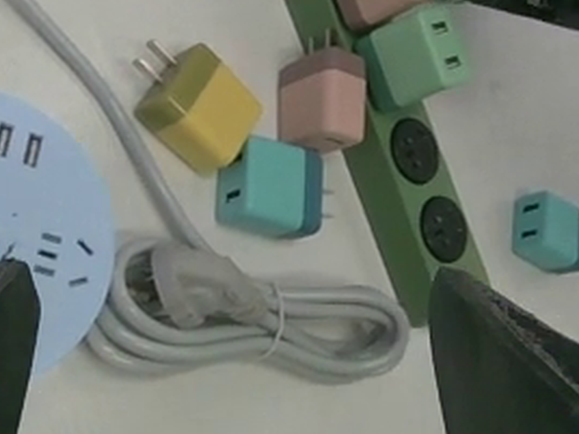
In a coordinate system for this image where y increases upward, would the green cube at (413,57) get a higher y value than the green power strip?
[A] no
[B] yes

B

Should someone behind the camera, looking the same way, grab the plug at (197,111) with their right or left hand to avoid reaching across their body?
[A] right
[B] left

B

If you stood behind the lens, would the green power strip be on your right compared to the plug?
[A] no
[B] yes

B

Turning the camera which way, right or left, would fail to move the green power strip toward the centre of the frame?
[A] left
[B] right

A

